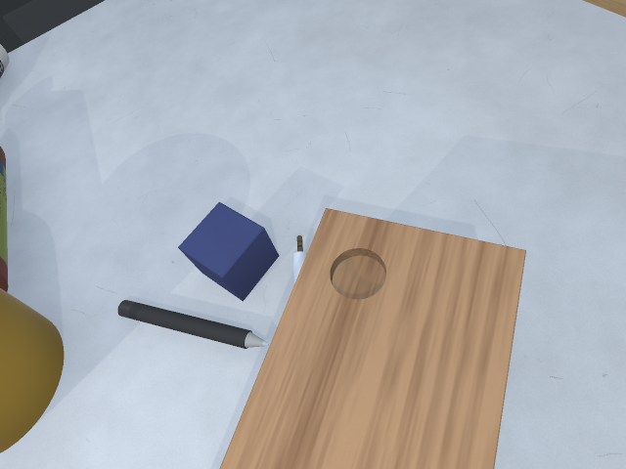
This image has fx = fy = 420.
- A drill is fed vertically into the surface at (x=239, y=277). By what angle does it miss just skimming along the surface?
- 0°.
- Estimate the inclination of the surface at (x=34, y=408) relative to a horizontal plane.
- 84°.
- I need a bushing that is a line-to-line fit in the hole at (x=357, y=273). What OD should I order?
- 1 inch.
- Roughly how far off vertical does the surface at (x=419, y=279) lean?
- 90°.
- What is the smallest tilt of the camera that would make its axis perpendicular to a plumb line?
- 58°.
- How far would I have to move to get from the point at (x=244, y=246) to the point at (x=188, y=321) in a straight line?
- 2 inches.
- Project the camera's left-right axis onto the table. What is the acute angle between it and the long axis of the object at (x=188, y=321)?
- 16°.
